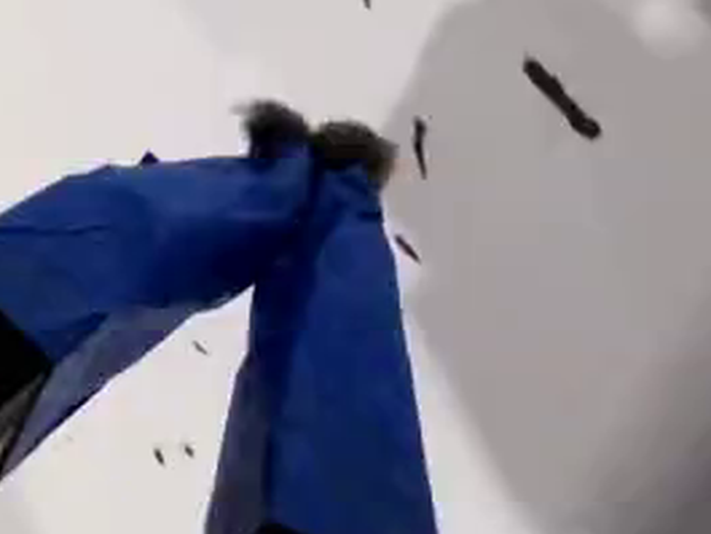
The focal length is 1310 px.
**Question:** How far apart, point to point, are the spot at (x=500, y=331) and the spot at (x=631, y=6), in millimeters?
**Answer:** Approx. 49 mm

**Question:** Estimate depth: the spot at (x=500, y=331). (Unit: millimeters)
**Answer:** Approx. 189 mm

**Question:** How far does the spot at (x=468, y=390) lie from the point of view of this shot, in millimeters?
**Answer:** Approx. 196 mm

